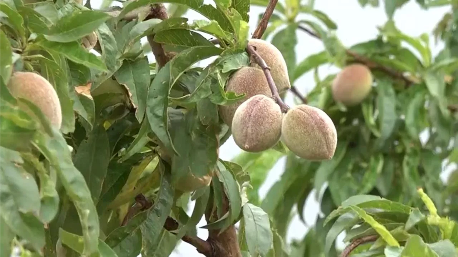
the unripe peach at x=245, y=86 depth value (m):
0.836
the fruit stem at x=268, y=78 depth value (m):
0.826
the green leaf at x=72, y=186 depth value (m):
0.701
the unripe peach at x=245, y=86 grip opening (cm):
3.8
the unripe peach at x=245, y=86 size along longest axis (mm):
55
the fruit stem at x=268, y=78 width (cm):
0.5
